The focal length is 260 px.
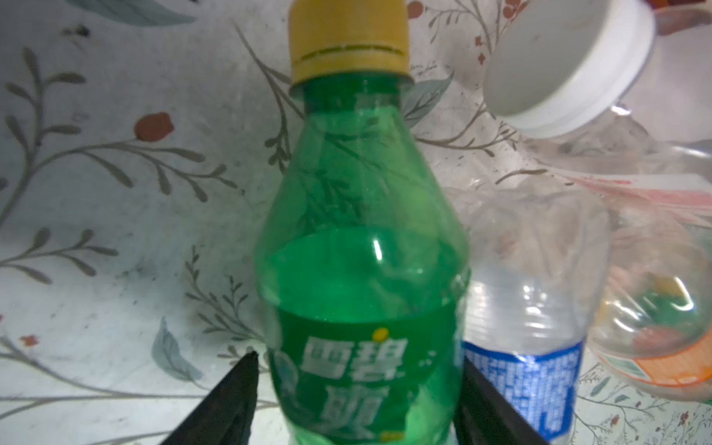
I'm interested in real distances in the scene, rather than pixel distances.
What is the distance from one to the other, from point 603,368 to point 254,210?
11.26 inches

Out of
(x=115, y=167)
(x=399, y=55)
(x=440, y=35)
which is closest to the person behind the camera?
(x=399, y=55)

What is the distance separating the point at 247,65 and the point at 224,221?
0.167 ft

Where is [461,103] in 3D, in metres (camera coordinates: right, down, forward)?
(0.047, -0.049, 0.115)

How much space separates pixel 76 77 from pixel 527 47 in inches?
5.35

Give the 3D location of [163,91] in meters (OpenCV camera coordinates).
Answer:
(-0.060, -0.038, 0.079)

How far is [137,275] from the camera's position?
8.8 cm

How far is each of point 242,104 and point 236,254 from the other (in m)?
0.051

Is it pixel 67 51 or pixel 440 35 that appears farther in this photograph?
pixel 440 35

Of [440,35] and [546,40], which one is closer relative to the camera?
[546,40]

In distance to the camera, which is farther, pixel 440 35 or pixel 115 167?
pixel 440 35

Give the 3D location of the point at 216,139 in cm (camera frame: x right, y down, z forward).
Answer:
(-4.8, -2.6, 8.7)

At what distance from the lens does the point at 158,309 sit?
0.093 meters

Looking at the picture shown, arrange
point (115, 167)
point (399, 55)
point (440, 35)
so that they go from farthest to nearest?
point (440, 35) > point (115, 167) > point (399, 55)

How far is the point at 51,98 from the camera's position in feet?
0.235

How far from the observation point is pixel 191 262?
0.306 ft

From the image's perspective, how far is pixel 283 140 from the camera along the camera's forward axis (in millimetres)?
94

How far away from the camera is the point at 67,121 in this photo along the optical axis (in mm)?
74

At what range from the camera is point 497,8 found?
0.363 feet

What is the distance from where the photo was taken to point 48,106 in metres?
0.072

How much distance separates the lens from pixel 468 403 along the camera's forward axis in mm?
80

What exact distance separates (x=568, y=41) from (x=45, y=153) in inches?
5.96

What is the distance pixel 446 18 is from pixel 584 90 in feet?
0.197
